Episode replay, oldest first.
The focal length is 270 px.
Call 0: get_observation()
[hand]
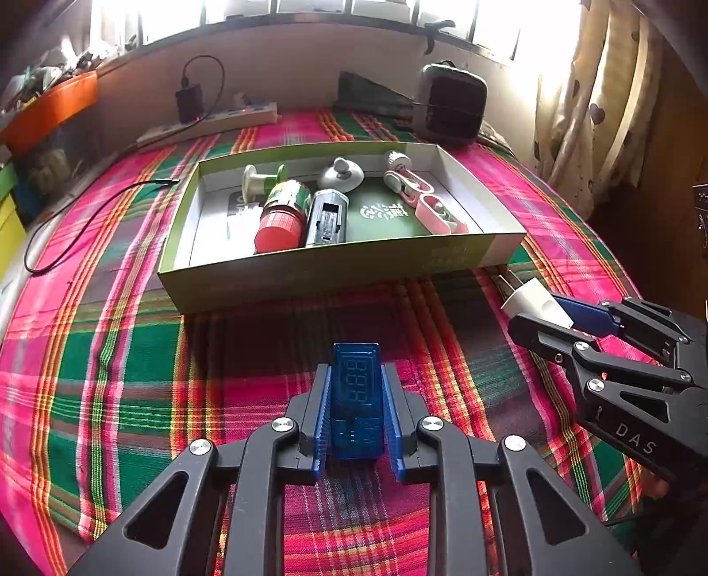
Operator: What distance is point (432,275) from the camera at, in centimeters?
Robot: 17.8 centimetres.
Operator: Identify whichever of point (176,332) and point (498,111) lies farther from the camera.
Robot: Point (498,111).
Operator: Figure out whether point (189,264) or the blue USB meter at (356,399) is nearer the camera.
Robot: The blue USB meter at (356,399).
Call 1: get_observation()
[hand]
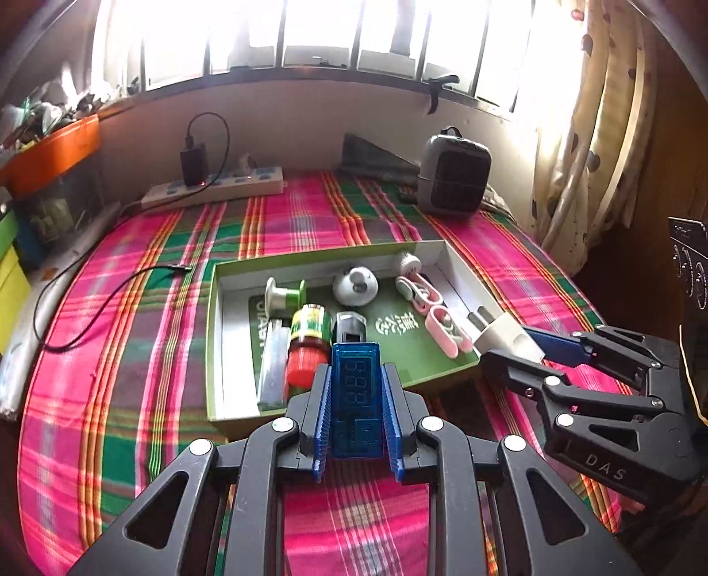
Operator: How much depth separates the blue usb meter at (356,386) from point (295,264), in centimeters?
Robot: 13.7 centimetres.
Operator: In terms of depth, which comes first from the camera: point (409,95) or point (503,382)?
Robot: Point (503,382).
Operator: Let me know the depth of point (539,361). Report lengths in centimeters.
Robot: 13.3 centimetres.
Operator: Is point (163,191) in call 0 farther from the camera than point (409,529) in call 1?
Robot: Yes.
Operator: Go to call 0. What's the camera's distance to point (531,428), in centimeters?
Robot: 11.7 centimetres.
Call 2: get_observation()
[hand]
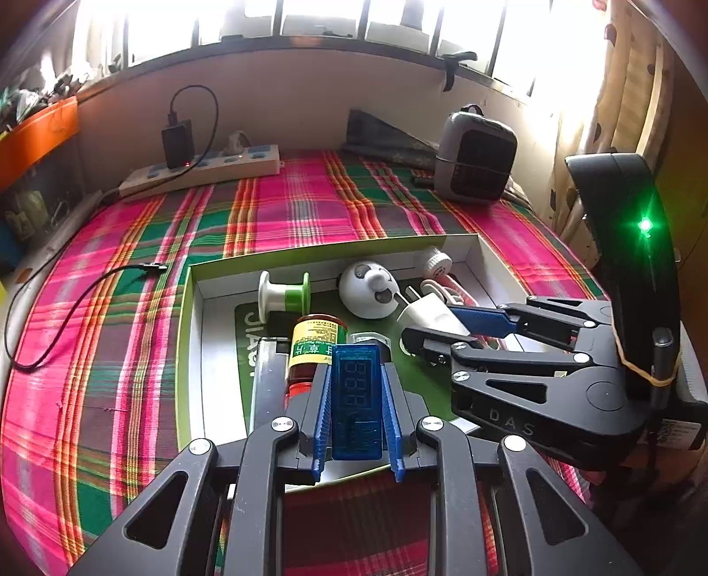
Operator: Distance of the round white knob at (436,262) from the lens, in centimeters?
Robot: 20.5 centimetres.
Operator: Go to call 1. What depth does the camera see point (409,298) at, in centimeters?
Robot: 25.8 centimetres.
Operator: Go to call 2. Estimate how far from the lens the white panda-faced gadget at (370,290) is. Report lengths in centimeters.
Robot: 18.6 centimetres.
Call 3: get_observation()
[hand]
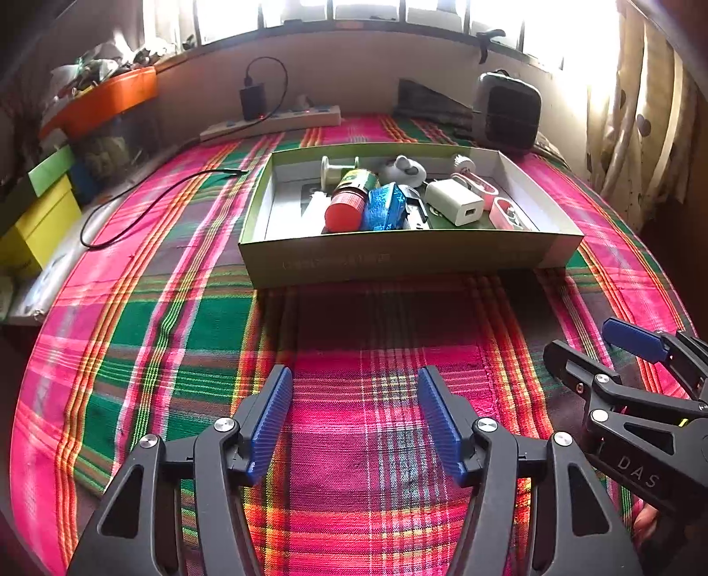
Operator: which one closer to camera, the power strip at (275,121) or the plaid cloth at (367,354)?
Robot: The plaid cloth.
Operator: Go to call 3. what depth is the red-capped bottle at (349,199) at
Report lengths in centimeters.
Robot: 16.7 centimetres.
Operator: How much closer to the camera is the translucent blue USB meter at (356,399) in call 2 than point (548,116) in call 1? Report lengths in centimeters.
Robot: 28.2 centimetres.
